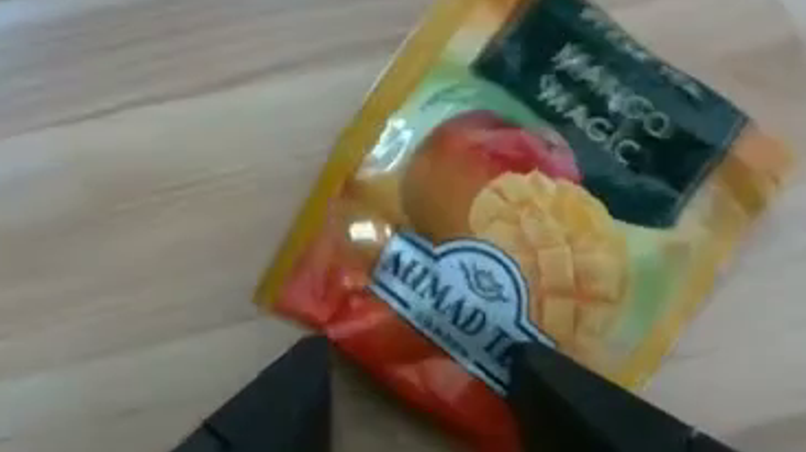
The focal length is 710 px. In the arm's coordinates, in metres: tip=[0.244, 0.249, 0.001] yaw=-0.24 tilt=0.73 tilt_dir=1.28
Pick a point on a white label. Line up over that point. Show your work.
White label: at (453, 286)
Where the gripper would land: (433, 373)
Error right in the picture ≈ 0.004 m
Error up in the picture ≈ 0.013 m
Picture right, in the arm's axes = (cos(yaw), sin(yaw)) = (cos(-0.24), sin(-0.24)) = (0.971, -0.238)
Picture up, in the arm's axes = (-sin(yaw), cos(yaw)) = (0.238, 0.971)
Move = error right × picture right + error up × picture up = 0.004 × (0.971, -0.238) + 0.013 × (0.238, 0.971) = (0.007, 0.012) m
Target = tip + move = (0.244, 0.249) + (0.007, 0.012) = (0.251, 0.261) m
Distance to move = √(0.007² + 0.012²) = 0.014 m
Lined up before moving (within 0.02 m)? 0.014 < 0.02, so yes
